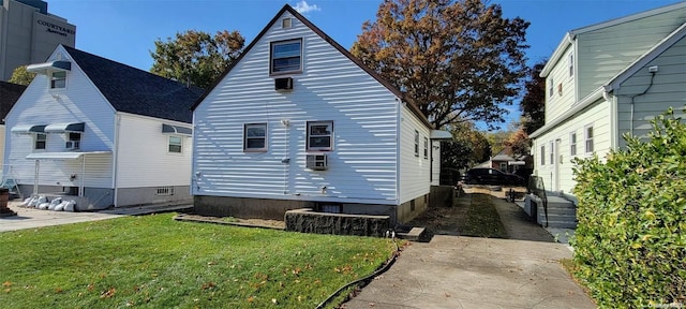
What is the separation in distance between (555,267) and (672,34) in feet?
22.8

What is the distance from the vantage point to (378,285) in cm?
529

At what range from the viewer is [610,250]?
9.98ft

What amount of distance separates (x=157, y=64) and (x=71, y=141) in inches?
766

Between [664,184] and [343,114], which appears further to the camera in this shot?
[343,114]

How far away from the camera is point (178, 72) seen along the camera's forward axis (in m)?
32.2

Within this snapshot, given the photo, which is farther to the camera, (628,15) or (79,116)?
(79,116)

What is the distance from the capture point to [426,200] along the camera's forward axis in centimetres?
1527

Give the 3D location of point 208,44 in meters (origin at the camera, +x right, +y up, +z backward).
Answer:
(-12.71, 10.38, -32.97)

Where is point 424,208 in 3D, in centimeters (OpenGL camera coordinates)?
(349, -231, -1486)

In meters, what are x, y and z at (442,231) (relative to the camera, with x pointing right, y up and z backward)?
(2.87, -2.22, -10.09)

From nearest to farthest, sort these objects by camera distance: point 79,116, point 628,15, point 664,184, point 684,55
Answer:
point 664,184
point 684,55
point 628,15
point 79,116

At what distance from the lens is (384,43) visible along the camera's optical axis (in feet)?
75.0

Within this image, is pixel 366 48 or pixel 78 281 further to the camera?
pixel 366 48

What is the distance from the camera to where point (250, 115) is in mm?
11758

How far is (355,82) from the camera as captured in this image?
10.5m

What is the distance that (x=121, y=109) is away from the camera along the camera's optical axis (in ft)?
49.7

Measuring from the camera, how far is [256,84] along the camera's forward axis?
11781 mm

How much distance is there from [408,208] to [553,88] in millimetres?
9728

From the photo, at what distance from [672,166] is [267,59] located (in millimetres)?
11055

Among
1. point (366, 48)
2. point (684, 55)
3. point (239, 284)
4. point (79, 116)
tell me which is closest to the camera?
point (239, 284)

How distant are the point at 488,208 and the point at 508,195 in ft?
17.1

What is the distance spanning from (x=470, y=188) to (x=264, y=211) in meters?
22.2
